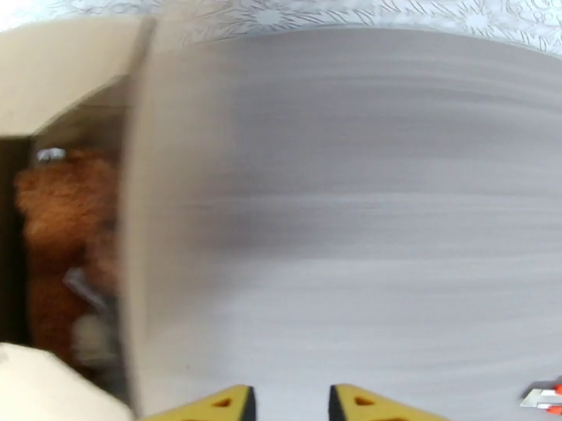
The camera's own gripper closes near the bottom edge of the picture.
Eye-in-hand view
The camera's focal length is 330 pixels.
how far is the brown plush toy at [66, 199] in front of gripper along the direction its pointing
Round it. 0.10 m
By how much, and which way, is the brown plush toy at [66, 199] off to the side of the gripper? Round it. Left 0.14 m
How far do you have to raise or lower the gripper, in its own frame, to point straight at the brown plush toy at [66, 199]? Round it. Up 0.03 m
